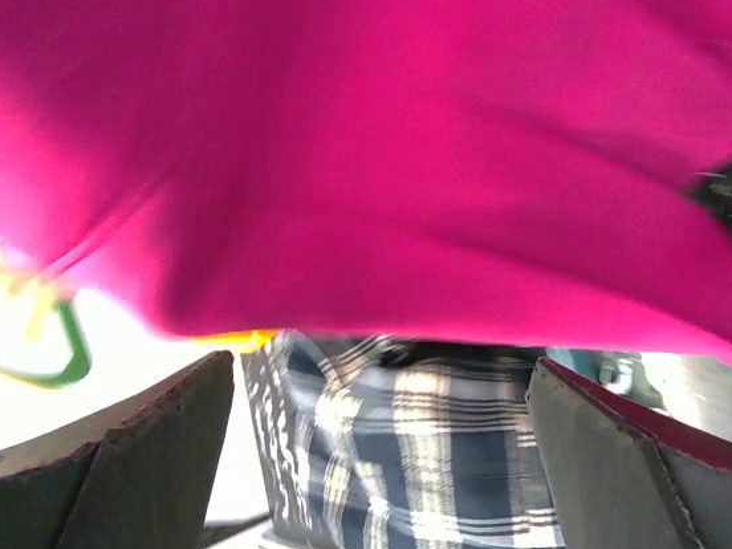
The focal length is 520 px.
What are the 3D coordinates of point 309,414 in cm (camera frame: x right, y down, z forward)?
(-4.8, 12.0, 44.3)

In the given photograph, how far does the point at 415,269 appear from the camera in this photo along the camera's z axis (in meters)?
0.168

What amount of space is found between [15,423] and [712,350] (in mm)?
875

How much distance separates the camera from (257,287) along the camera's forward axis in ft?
0.469

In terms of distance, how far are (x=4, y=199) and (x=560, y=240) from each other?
7.07 inches

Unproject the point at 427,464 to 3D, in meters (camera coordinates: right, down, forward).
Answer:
(0.047, 0.144, 0.386)

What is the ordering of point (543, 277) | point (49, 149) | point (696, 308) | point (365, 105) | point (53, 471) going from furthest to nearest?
point (696, 308) → point (543, 277) → point (365, 105) → point (49, 149) → point (53, 471)

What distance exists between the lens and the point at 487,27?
175mm

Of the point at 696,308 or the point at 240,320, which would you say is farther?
the point at 696,308

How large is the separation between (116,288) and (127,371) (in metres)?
0.846

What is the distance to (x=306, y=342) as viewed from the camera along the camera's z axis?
447 millimetres

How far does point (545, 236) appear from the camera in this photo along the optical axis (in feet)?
0.655

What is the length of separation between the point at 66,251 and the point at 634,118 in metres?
0.237

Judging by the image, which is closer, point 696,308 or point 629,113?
point 629,113

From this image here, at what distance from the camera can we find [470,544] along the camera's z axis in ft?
1.196

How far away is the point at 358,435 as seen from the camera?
0.411 m

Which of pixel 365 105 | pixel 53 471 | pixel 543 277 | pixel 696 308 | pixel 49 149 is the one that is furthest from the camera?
pixel 696 308

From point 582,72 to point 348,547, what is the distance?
457mm

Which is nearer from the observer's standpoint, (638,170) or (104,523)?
(104,523)

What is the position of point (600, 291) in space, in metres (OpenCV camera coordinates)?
(0.096, 0.007, 0.209)

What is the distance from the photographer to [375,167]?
0.162 metres

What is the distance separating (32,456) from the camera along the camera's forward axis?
7.7 centimetres

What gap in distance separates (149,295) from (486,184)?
11.7cm
